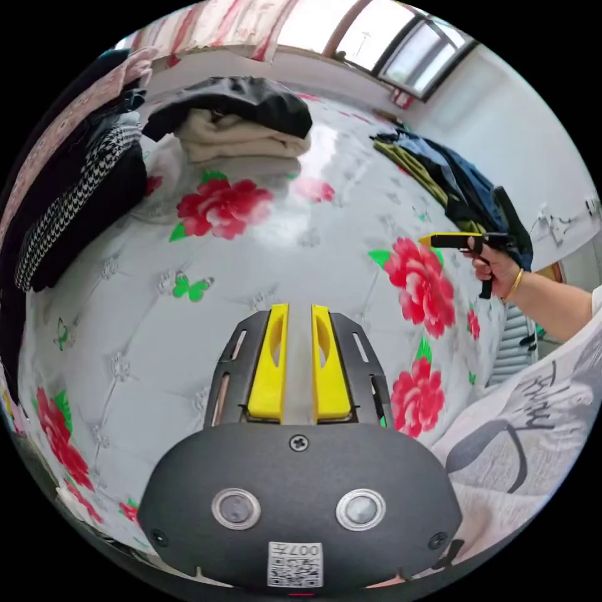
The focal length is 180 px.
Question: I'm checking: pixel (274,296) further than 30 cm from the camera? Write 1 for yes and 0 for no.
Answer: 0

